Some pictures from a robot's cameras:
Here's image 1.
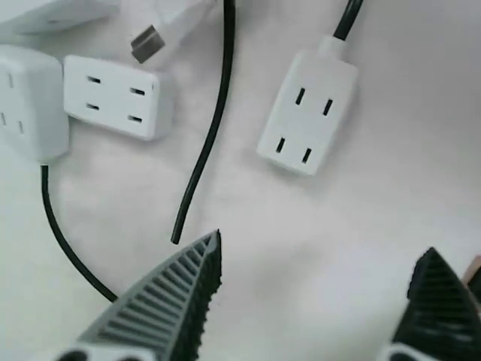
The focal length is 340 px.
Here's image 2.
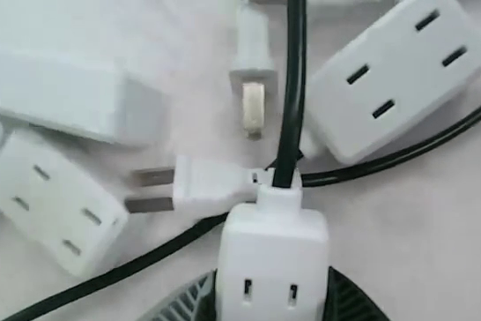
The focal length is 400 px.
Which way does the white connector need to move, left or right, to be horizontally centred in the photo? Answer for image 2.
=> right
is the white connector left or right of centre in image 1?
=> left
